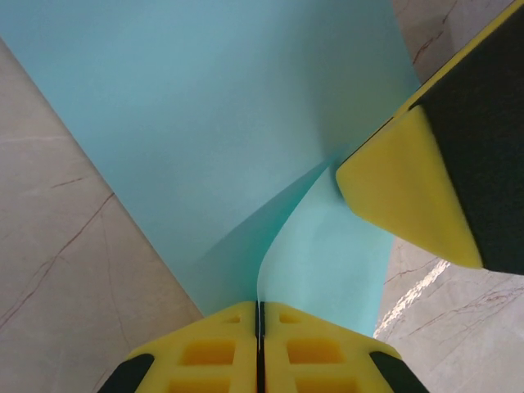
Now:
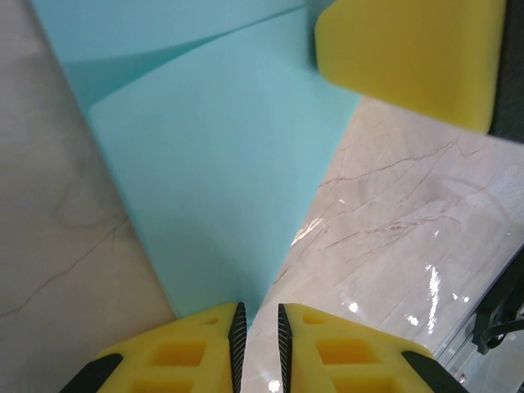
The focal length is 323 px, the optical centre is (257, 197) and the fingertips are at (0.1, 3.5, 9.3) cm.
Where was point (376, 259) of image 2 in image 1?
[479, 334]
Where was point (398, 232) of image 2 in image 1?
[499, 301]
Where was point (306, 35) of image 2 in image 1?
[332, 183]
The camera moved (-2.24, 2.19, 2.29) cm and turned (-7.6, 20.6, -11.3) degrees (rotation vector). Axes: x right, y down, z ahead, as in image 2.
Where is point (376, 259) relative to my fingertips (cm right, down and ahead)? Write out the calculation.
Match in image 1: (479, 334)
Lens distortion: small
With the camera's turn undone = (479, 334) rotated by (7.6, -20.6, 11.3) degrees = (311, 294)
Parallax in x = 311 - 376 = -65 px
Pixels from centre = 311 - 257 = 54 px
Depth = (focal length * move right - pixels from centre * move ahead) / parallax = (323 * (-2.24) - 54 * 2.29) / (-65) = (-723.52 - 123.66) / (-65) = -847.18 / (-65) = 13.0 cm
Right of the camera = (x - centre x) * depth / focal length = (376 - 257) * 13.0 / 323 = 4.8 cm
Down from the camera = (y - centre y) * depth / focal length = (259 - 197) * 13.0 / 323 = 2.5 cm
From the fingertips = (right, down, depth) - fingertips = (4.8, 2.5, 13.0) - (0.1, 3.5, 9.3) = (4.7, -1.0, 3.7) cm
Is that point where the fingertips would close? no
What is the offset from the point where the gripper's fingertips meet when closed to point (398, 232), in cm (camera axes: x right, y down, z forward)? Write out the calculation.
Match in image 1: (499, 301)
Lens distortion: small
With the camera's turn undone = (499, 301) rotated by (7.6, -20.6, 11.3) degrees = (331, 269)
Parallax in x = 331 - 398 = -67 px
Pixels from centre = 331 - 257 = 74 px
Depth = (focal length * move right - pixels from centre * move ahead) / parallax = (323 * (-2.24) - 74 * 2.29) / (-67) = (-723.52 - 169.46) / (-67) = -892.98 / (-67) = 13.3 cm
Right of the camera = (x - centre x) * depth / focal length = (398 - 257) * 13.3 / 323 = 5.8 cm
Down from the camera = (y - centre y) * depth / focal length = (232 - 197) * 13.3 / 323 = 1.4 cm
From the fingertips = (right, down, depth) - fingertips = (5.8, 1.4, 13.3) - (0.1, 3.5, 9.3) = (5.7, -2.1, 4.0) cm
Is that point where the fingertips would close? no
